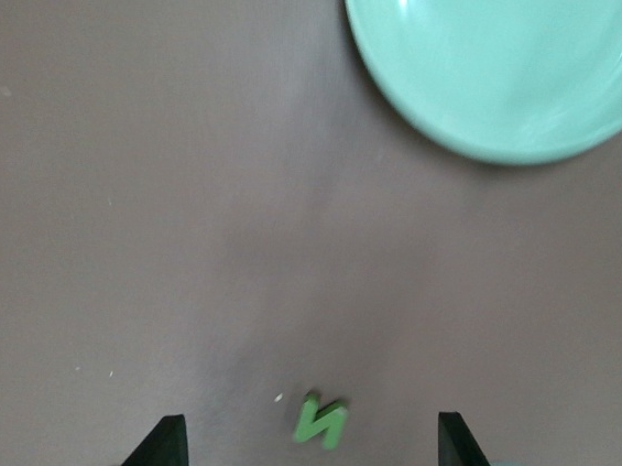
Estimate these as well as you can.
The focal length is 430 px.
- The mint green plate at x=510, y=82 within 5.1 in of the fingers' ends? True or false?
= False.
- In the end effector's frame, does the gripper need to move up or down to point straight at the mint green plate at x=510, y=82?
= Up.
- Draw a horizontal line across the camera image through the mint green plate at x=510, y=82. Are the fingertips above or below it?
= Below.
